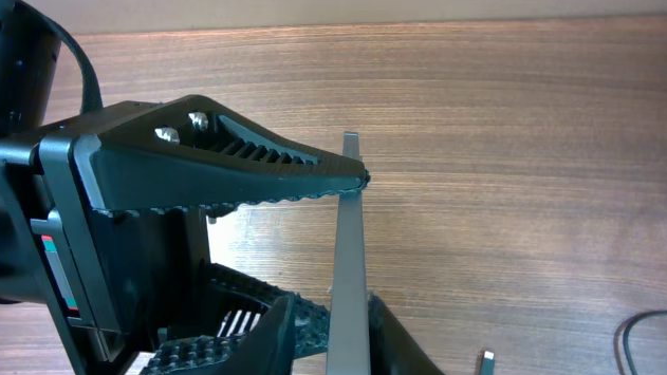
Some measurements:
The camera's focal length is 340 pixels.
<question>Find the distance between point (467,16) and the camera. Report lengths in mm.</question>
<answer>490 mm</answer>
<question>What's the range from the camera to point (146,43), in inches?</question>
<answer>20.9 in</answer>
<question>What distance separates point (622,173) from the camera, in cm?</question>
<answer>40.7 cm</answer>
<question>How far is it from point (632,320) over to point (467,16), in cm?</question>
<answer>42.4 cm</answer>
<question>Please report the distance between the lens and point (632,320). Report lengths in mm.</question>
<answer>358 mm</answer>
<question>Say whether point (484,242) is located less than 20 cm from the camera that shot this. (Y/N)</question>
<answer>N</answer>
